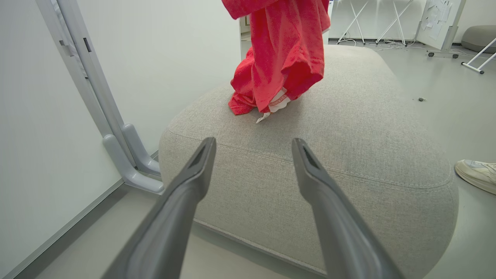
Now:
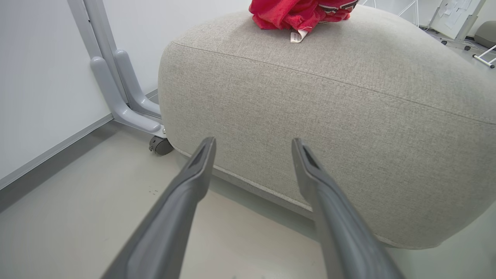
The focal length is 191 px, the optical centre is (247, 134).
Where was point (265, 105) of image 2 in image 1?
[241, 182]
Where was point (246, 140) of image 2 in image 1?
[232, 207]
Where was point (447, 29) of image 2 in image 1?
[432, 40]
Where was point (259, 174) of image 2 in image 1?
[248, 233]
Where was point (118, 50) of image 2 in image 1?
[125, 124]
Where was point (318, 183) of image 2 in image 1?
on the gripper
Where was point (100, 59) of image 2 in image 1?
[110, 135]
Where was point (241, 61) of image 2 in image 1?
[220, 147]
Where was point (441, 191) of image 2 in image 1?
[393, 246]
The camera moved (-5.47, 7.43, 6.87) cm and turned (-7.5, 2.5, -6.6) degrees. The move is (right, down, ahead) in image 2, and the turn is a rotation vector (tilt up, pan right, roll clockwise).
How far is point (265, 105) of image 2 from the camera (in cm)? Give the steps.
Match in image 1: (241, 182)
Lens distortion: small
Corrected for the turn = (241, 182) rotated by (7.5, -2.5, 6.6) degrees = (229, 155)
Disparity in y = 155 - 105 = 50 px
Pixels from centre = 155 - 134 = 21 px
Depth = (focal length · move down - pixels from centre · move ahead) / disparity = (191 · 7.43 - 21 · 6.87) / 50 = (1419.13 - 144.27) / 50 = 1274.86 / 50 = 25.5 cm
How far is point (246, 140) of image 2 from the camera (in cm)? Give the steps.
Match in image 1: (232, 207)
Lens distortion: small
Corrected for the turn = (232, 207) rotated by (7.5, -2.5, 6.6) degrees = (218, 177)
Disparity in y = 177 - 140 = 37 px
Pixels from centre = 177 - 134 = 43 px
Depth = (focal length · move down - pixels from centre · move ahead) / disparity = (191 · 7.43 - 43 · 6.87) / 37 = (1419.13 - 295.41) / 37 = 1123.72 / 37 = 30.4 cm
